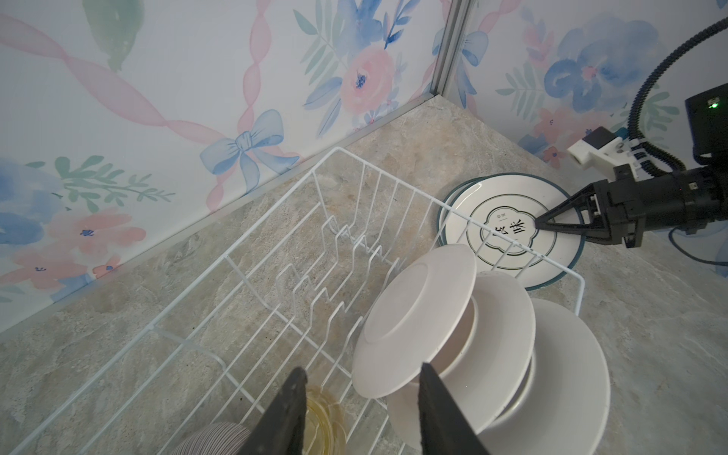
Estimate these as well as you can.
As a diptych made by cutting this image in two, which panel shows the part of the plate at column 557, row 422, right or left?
right
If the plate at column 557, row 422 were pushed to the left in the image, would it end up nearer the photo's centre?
yes
